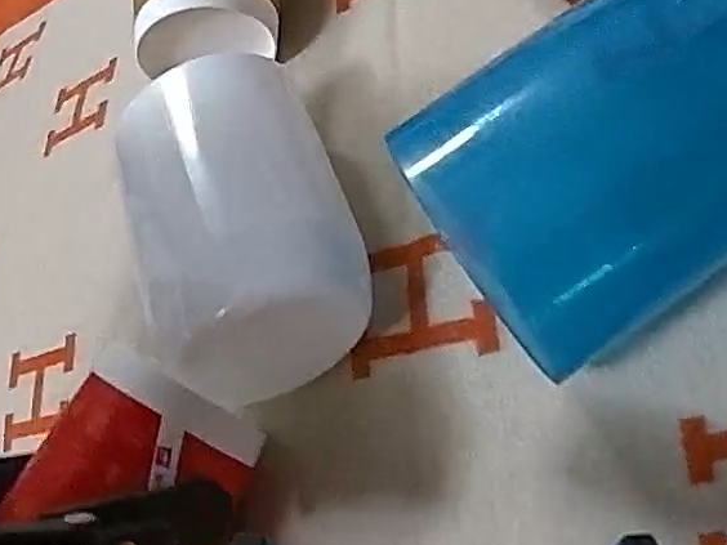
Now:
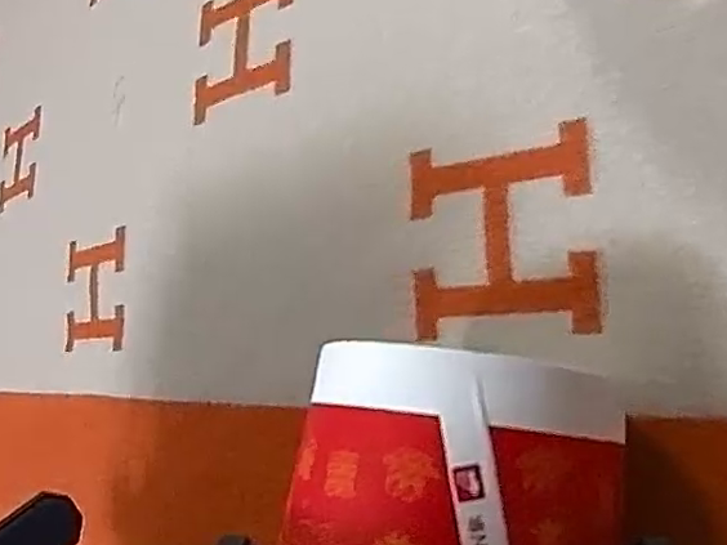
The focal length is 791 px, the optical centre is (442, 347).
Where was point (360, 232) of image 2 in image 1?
out of view
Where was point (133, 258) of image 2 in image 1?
out of view
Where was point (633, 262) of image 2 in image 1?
out of view
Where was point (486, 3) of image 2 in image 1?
hidden
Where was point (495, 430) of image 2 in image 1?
out of view
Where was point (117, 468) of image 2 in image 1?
out of view
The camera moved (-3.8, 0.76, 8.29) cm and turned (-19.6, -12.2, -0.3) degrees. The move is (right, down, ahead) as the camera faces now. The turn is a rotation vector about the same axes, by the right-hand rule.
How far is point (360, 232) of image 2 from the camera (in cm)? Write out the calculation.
Same point in image 1: out of view, so can't triangulate
Depth by eye ≈ 18.7 cm
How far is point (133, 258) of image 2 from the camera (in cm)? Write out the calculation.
Same point in image 1: out of view, so can't triangulate
Depth by eye ≈ 25.2 cm
